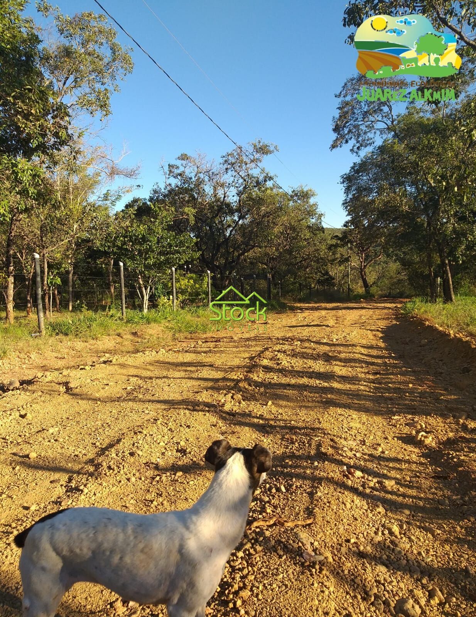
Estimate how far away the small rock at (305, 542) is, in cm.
202.0
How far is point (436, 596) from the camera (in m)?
1.688
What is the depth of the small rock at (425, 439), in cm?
318.8
